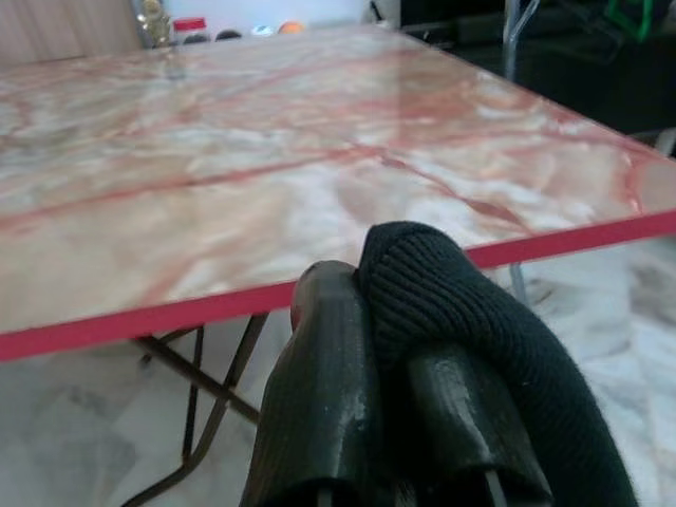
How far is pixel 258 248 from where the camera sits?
225 millimetres

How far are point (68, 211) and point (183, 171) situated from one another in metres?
0.080

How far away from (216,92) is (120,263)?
332mm

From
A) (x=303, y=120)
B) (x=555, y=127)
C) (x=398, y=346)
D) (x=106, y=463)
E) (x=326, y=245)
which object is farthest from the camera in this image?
(x=106, y=463)

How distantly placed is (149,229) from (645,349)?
1202 millimetres

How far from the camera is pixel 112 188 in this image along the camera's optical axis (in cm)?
30.7

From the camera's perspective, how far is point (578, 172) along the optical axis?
0.867 feet

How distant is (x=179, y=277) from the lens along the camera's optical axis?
8.41 inches

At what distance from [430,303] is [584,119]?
0.334 meters

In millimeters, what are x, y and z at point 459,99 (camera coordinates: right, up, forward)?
(105, 141, 388)

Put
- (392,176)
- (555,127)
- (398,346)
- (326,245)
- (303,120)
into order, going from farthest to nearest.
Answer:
(303,120), (555,127), (392,176), (326,245), (398,346)

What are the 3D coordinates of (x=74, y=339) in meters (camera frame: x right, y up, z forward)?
(-0.128, -0.040, 0.204)

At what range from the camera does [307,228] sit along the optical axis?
23.6 cm

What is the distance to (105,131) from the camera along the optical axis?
1.366 ft

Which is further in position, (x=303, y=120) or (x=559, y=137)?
(x=303, y=120)

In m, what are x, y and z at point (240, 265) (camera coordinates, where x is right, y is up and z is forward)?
(-0.052, -0.005, 0.216)

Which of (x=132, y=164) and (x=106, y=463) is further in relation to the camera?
(x=106, y=463)

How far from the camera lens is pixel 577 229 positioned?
0.727ft

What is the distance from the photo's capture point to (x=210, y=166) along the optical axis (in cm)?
32.0

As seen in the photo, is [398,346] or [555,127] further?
[555,127]

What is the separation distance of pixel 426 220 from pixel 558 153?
122 millimetres

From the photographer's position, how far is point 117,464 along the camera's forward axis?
3.068ft
